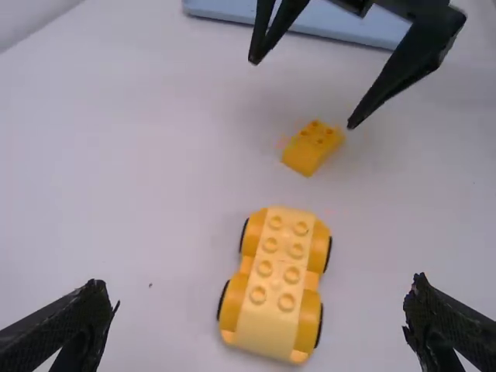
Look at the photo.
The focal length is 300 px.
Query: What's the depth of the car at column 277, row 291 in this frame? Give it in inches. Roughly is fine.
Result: It's about 7 inches away.
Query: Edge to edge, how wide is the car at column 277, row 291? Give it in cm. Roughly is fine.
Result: Around 5 centimeters, I'd say.
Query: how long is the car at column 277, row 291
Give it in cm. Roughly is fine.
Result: About 9 centimeters.
